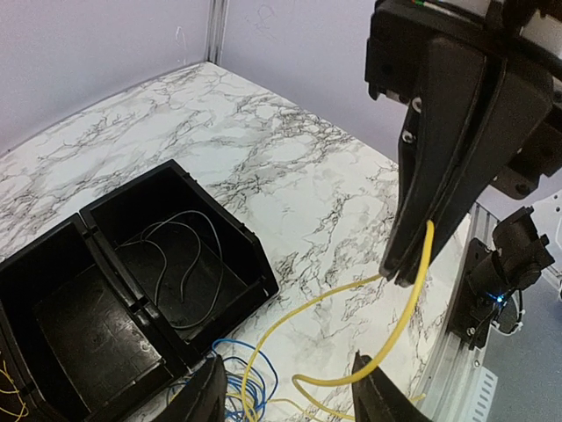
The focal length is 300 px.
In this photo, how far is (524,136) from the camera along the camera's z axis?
6.8cm

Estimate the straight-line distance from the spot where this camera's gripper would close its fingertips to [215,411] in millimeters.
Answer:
29

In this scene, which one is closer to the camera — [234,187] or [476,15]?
[476,15]

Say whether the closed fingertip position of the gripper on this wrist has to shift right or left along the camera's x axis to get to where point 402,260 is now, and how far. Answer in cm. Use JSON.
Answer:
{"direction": "right", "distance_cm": 3.3}

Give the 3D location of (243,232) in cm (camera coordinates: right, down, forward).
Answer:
(-4.0, 1.4, 27.3)

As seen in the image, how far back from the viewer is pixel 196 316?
0.933 feet

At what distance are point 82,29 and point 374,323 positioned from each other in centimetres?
66.8

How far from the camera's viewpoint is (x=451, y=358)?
311mm

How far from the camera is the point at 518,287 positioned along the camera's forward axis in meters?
0.286

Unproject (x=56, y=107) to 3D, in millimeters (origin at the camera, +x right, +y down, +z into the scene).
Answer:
(-446, -211, 429)

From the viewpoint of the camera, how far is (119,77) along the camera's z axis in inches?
20.46

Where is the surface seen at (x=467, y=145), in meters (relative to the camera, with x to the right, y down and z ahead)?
(0.052, -0.021, 0.073)

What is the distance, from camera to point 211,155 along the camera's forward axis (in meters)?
0.444

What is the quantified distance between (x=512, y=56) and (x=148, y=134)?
0.493 meters

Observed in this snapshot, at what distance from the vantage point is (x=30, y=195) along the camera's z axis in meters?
0.323

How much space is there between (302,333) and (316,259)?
97 mm

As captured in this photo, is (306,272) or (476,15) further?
(306,272)

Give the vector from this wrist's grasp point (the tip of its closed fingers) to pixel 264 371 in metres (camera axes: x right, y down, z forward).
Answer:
(-0.023, 0.100, 0.175)

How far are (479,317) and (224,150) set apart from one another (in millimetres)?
459

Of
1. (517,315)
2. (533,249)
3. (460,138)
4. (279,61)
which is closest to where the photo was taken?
(460,138)

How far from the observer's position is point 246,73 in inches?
27.09

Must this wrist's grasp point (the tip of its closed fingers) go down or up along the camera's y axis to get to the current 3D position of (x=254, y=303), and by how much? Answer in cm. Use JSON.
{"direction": "down", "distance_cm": 3.0}

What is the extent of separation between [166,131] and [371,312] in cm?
41.9

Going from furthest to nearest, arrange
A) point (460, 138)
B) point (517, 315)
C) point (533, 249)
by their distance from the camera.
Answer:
point (517, 315)
point (533, 249)
point (460, 138)

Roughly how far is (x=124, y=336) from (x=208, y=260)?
0.128 metres

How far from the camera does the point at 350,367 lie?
285 mm

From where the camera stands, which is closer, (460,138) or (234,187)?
(460,138)
